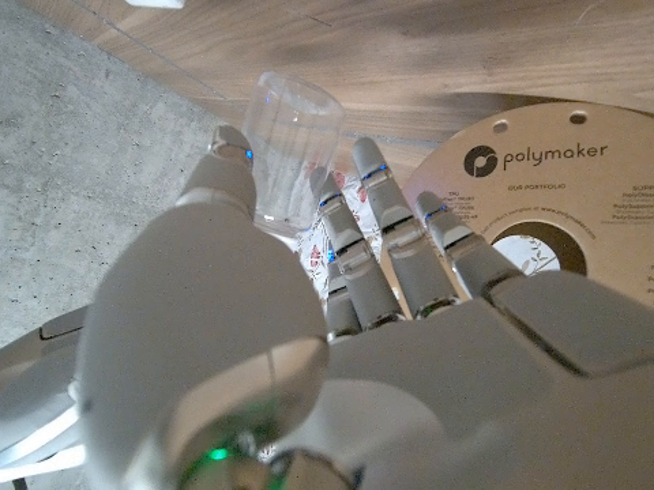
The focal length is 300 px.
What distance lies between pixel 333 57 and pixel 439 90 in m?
0.093

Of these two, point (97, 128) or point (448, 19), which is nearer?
point (448, 19)

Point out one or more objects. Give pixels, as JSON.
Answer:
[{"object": "bottle", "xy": [290, 164]}]

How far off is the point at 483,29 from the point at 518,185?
8.8cm

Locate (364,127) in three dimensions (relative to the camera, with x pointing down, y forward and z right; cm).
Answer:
(-14.0, 39.6, 4.8)

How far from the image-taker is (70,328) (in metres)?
0.189

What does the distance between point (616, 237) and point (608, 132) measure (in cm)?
5.8

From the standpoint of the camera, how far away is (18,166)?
573mm

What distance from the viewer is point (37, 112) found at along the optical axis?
569 millimetres

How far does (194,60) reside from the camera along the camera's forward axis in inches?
16.69

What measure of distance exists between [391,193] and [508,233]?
10.0 cm

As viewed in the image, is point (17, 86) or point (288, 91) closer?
point (288, 91)

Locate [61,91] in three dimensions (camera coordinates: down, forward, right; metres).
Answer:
(-0.269, 0.584, -0.508)

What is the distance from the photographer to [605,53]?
15.3 centimetres

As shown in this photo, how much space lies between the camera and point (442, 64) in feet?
0.698

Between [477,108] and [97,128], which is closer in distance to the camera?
[477,108]

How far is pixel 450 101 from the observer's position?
252 mm

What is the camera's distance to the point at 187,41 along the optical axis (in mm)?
370
